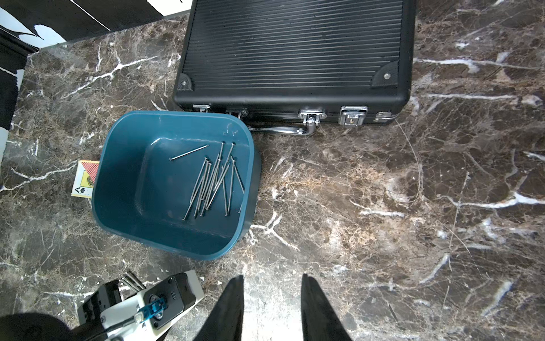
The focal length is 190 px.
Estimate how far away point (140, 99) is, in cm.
37.6
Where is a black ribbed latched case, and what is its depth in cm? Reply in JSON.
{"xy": [275, 57], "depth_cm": 23.6}
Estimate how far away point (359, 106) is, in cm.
20.5
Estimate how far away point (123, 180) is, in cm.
31.1
